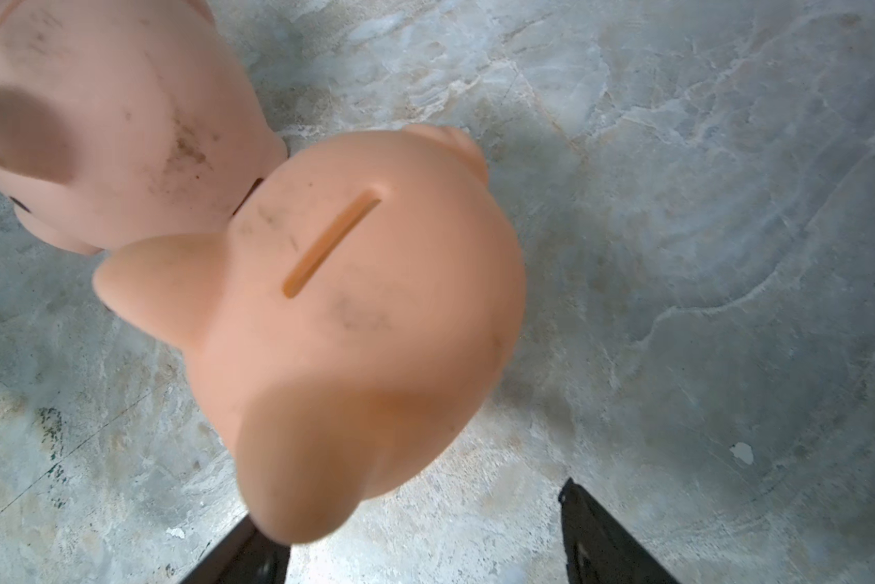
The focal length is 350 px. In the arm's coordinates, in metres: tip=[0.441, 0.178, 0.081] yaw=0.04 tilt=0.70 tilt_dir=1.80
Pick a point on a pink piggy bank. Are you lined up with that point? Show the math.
Pink piggy bank: at (101, 110)
Going straight down, the gripper lands at: (444, 455)
Gap right in the picture ≈ -0.116 m
Gap up in the picture ≈ 0.120 m
Picture right, in the arm's axes = (cos(yaw), sin(yaw)) = (cos(0.04), sin(0.04)) = (0.999, 0.040)
Picture up, in the arm's axes = (-sin(yaw), cos(yaw)) = (-0.040, 0.999)
Move = gap right · picture right + gap up · picture up = -0.116 · (0.999, 0.040) + 0.120 · (-0.040, 0.999) = (-0.121, 0.115) m
Goal = tip + move = (0.441, 0.178) + (-0.121, 0.115) = (0.320, 0.293) m
Length of the move = √((-0.121)² + 0.115²) = 0.167 m
Lined up (within 0.02 m)? 0.167 ≥ 0.02, so no
